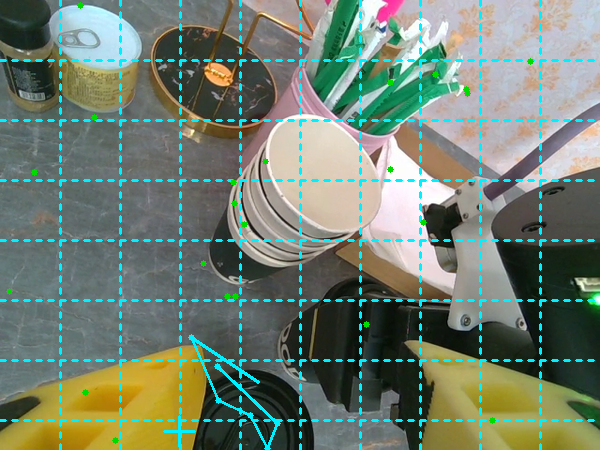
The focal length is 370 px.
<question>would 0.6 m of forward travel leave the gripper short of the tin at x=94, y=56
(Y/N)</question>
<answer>N.</answer>
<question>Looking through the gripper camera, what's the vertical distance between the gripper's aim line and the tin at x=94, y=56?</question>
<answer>Up: 0.066 m.</answer>
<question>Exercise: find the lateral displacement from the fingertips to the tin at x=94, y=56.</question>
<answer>Left: 0.186 m.</answer>
